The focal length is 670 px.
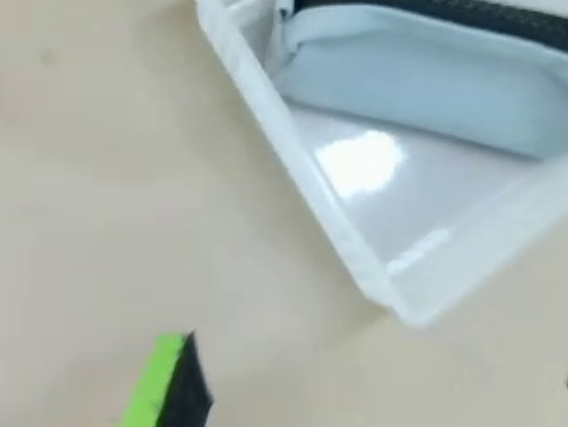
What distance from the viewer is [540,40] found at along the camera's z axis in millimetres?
318

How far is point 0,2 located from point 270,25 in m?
0.167

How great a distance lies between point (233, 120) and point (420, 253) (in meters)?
0.140

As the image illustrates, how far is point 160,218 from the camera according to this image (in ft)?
1.250

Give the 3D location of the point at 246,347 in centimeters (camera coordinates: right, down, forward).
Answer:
(-2.2, 7.7, 38.4)

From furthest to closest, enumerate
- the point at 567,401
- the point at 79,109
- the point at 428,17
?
the point at 567,401 → the point at 79,109 → the point at 428,17

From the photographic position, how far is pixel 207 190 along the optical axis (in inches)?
15.33

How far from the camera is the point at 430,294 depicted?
0.364 m

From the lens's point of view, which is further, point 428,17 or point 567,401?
point 567,401

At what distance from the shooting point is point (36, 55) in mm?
373

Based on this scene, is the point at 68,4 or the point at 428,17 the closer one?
the point at 428,17

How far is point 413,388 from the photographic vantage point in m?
0.404

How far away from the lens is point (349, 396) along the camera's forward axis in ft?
1.294

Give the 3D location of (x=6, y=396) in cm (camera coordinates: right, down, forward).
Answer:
(-15.4, 10.2, 34.7)

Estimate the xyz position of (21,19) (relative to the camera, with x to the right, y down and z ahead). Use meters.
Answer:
(-0.159, -0.112, 0.373)

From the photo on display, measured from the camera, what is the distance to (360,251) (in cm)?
33.6

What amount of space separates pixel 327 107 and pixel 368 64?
4.7 cm

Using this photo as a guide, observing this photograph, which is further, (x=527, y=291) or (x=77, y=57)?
(x=527, y=291)

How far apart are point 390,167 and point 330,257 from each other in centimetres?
6.7

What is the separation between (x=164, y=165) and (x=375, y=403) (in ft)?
0.621

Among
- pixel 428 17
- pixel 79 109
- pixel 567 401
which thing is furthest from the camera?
pixel 567 401

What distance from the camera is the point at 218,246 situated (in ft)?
1.271

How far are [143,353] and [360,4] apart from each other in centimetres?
22.2
